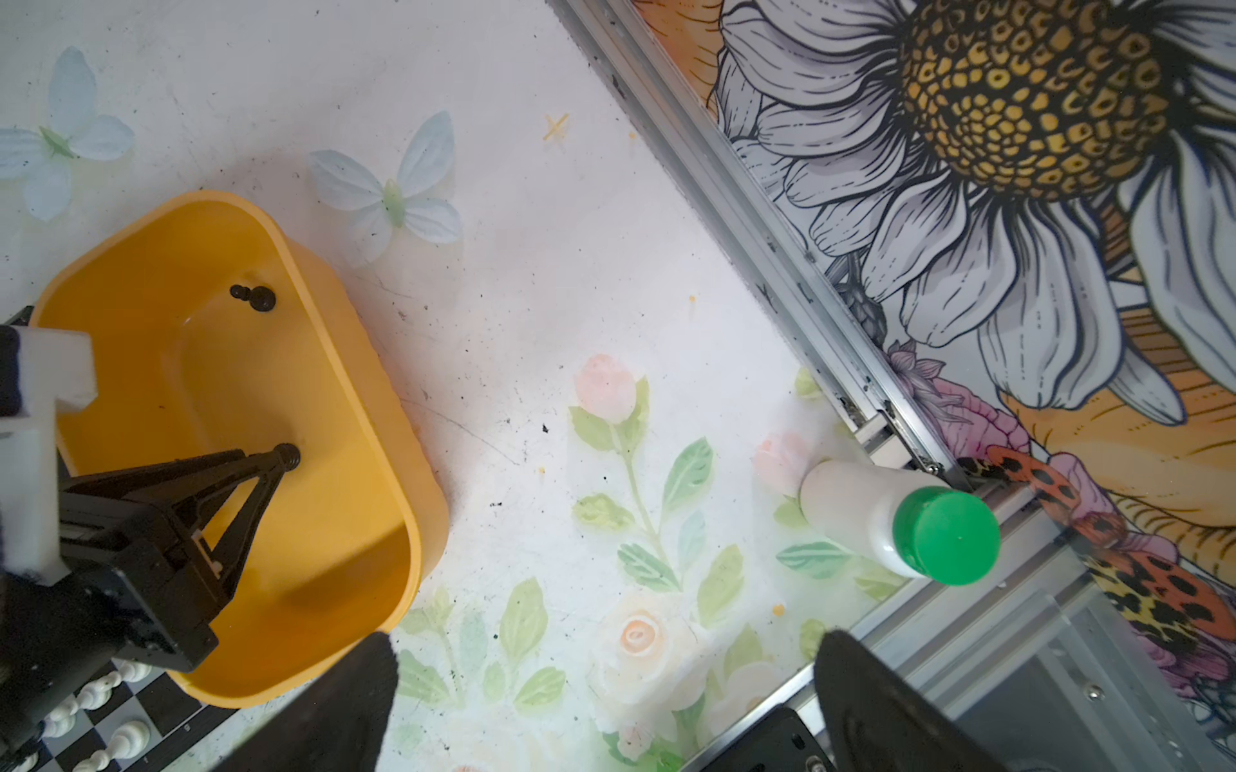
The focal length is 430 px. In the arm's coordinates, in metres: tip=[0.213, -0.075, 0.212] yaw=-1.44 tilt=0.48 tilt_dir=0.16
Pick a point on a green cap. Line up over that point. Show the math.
Green cap: pixel (897, 528)
Going straight down, the gripper lands at: (606, 490)
Error right in the picture ≈ 0.139 m
Error up in the picture ≈ -0.001 m
Picture right, in the arm's axes = (cos(yaw), sin(yaw)) = (cos(-1.44), sin(-1.44)) = (0.130, -0.991)
Picture up, in the arm's axes = (-sin(yaw), cos(yaw)) = (0.991, 0.130)
Move = error right × picture right + error up × picture up = 0.139 × (0.130, -0.991) + (-0.001) × (0.991, 0.130) = (0.017, -0.138) m
Target = tip + move = (0.213, -0.075) + (0.017, -0.138) = (0.230, -0.213) m
Distance to move = √(0.017² + (-0.138)²) = 0.139 m
Lined up to begin with (within 0.02 m)? 0.139 ≥ 0.02, so no
